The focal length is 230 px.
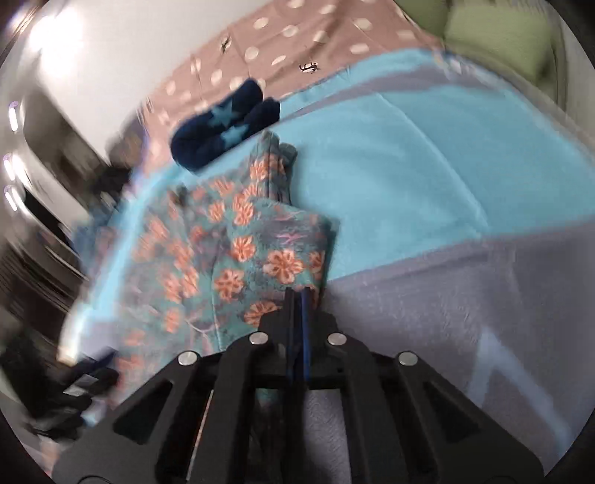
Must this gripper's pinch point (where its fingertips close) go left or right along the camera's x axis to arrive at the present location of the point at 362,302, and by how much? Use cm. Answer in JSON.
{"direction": "right", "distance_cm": 3.1}

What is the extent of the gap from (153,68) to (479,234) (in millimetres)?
1589

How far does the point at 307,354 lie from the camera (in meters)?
0.072

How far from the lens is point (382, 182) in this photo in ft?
0.484

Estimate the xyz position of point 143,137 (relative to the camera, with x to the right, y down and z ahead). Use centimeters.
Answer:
(-93.5, -59.0, 105.6)

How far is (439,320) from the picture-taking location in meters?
0.083

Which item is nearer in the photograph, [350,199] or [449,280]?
[449,280]

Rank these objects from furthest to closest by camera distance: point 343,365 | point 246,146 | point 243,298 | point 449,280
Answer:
1. point 246,146
2. point 243,298
3. point 449,280
4. point 343,365

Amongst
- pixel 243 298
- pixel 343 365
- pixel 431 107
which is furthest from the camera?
pixel 431 107

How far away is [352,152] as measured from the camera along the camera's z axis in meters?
0.183

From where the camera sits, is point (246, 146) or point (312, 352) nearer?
point (312, 352)

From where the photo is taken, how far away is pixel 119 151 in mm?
1144

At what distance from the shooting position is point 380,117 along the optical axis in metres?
0.205

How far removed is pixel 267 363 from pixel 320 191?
131 mm

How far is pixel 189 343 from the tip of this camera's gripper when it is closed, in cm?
8.9

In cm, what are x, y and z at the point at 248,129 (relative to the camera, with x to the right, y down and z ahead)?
(-8.3, -17.7, 34.6)

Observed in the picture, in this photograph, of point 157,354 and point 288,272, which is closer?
point 288,272

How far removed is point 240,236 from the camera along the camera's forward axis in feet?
0.481

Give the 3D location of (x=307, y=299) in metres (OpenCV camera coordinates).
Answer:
(0.004, 0.030, 0.103)

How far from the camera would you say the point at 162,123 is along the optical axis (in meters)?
0.988

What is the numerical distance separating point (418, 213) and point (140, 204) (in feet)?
3.117

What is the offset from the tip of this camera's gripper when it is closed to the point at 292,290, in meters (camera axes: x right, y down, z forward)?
(-0.004, -0.009, -0.016)

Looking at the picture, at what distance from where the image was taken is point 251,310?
0.375 ft

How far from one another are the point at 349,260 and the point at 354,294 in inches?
0.83

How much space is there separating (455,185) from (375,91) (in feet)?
0.759

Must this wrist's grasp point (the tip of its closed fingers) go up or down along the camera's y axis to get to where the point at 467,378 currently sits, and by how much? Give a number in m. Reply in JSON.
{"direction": "down", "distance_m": 0.024}

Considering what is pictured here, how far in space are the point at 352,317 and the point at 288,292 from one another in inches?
1.36
